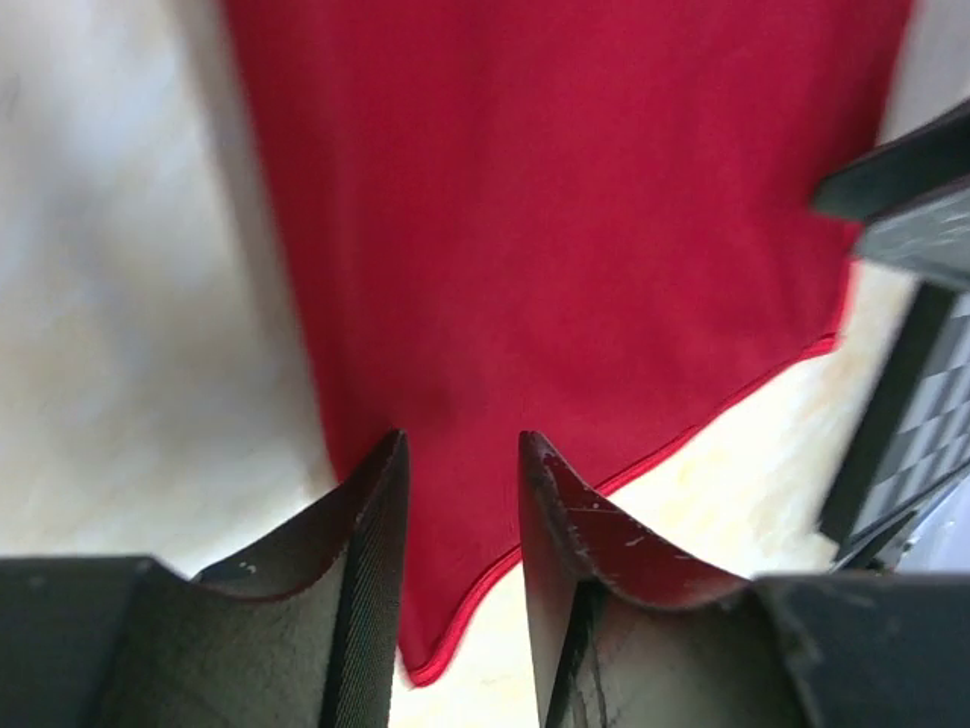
How deep is the red cloth at pixel (544, 163) relative to the fingertips, in the gripper's pointing direction?
Answer:
0.054 metres
Should the TCP slide left or right to align with the red cloth at pixel (544, 163)?
Answer:
Right
